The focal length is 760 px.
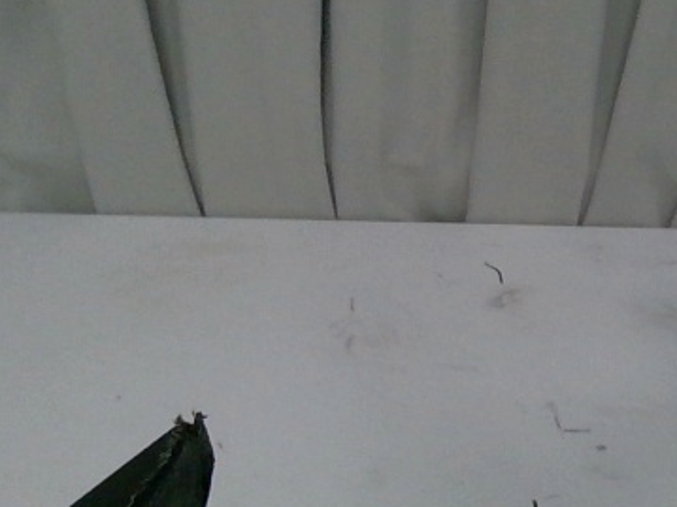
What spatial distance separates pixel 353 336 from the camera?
55.1 centimetres

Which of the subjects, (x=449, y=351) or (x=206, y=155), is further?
(x=206, y=155)

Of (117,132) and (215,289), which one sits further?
(117,132)

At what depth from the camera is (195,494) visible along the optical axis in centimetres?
9.8

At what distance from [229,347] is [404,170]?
0.750 feet

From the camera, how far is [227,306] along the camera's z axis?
59.1 centimetres

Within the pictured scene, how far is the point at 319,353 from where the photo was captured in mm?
537

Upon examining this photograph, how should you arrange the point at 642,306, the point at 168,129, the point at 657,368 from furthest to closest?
the point at 168,129, the point at 642,306, the point at 657,368

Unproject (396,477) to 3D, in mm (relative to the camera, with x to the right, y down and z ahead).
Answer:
(34, 129, 429)

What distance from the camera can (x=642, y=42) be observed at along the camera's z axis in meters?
0.56

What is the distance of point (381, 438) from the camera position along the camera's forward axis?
1.508 feet

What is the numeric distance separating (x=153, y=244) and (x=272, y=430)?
0.876ft

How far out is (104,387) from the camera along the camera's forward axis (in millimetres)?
518

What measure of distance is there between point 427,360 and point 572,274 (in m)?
0.17

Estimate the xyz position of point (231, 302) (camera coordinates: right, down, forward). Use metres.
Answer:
(-0.081, 0.038, 0.596)

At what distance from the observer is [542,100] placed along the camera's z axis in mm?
603

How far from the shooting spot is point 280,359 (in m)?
0.53

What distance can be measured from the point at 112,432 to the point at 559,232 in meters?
0.41

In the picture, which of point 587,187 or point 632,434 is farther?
point 587,187

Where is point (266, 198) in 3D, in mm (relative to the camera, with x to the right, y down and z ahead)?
(-63, -49, 697)

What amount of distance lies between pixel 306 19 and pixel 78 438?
34.0 cm

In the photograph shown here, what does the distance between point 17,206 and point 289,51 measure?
0.31m

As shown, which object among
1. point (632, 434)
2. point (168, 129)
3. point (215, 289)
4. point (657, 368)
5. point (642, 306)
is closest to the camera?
point (632, 434)
